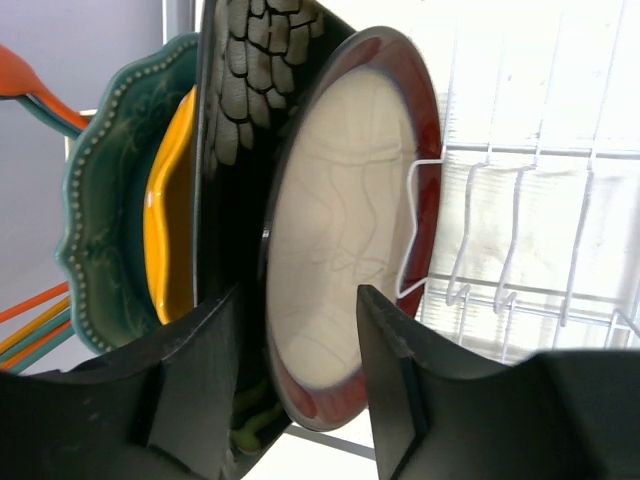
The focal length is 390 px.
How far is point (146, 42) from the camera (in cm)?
33.6
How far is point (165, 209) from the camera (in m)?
0.150
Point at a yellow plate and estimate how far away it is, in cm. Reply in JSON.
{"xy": [167, 219], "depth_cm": 15.1}
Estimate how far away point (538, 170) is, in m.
0.273
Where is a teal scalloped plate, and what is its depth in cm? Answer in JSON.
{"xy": [101, 250], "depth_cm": 17.3}
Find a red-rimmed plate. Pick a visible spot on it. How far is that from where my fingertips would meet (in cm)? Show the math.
Where the fingertips would meet: at (301, 290), depth: about 14.9 cm
Red-rimmed plate: at (338, 224), depth: about 20.6 cm
Forward = object depth - fingertip depth = 20.6 - 14.9 = 5.7 cm
Right of the fingertips: about 1.7 cm
Down from the fingertips: about -2.8 cm
Total distance = sqrt(forward^2 + right^2 + down^2) = sqrt(5.7^2 + 1.7^2 + (-2.8)^2) = 6.6 cm
